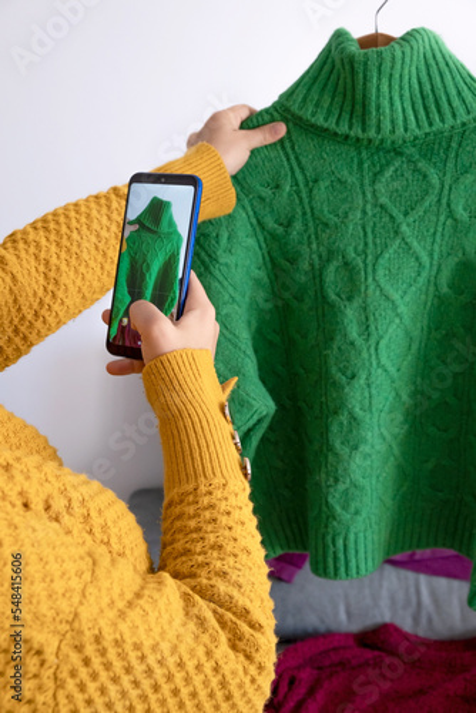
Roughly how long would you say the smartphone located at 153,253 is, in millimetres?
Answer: 150 millimetres
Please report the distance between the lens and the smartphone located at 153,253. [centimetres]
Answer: 75.0 centimetres
